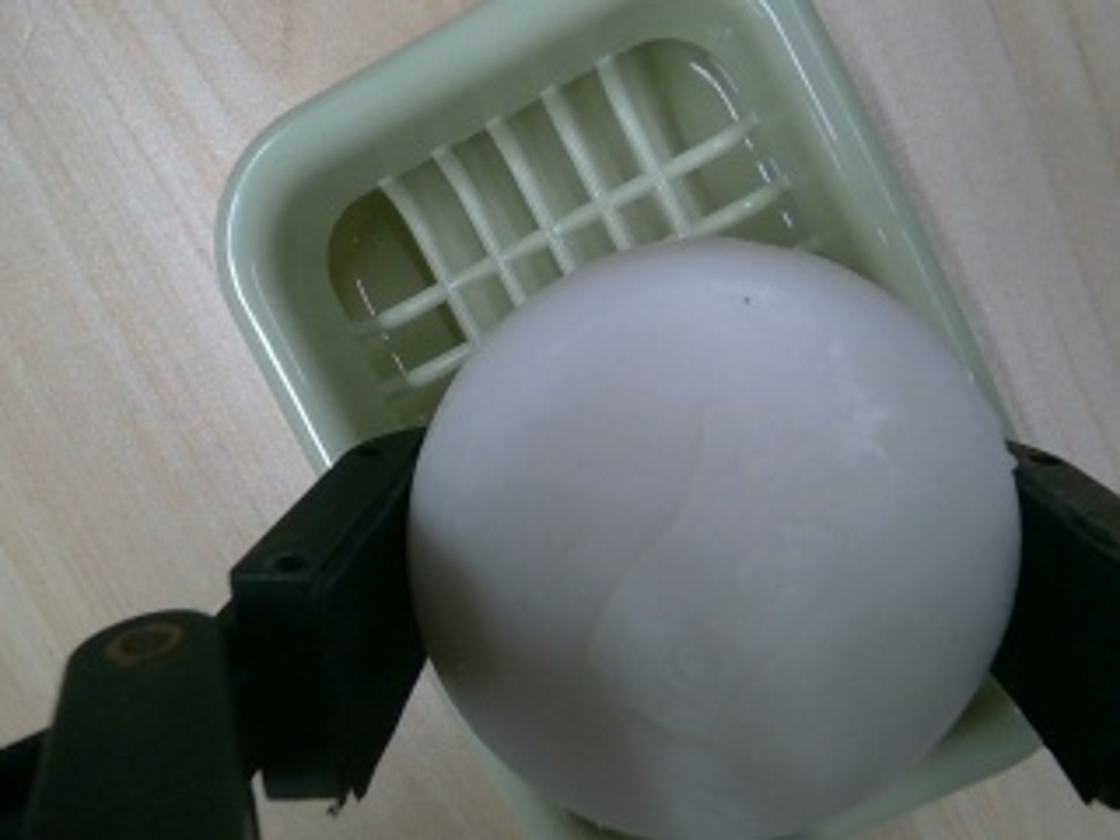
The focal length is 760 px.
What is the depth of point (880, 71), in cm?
12.3
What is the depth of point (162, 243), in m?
0.133
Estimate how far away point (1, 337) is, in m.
0.136
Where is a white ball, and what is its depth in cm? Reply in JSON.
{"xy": [715, 537], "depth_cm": 6.9}
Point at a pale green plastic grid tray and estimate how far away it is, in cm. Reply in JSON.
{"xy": [586, 131], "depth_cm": 10.5}
